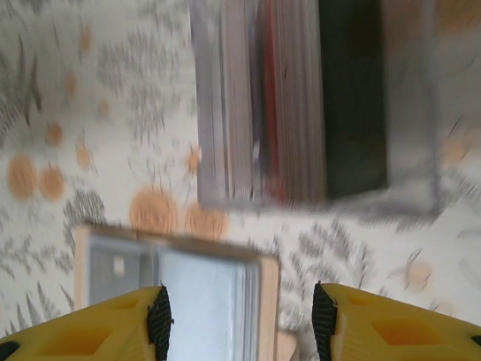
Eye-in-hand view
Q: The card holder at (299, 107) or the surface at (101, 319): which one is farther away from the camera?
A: The card holder at (299, 107).
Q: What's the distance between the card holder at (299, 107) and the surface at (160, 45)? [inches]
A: Approximately 5.7 in.
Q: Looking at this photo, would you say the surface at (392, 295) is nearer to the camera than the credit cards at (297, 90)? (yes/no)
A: No.
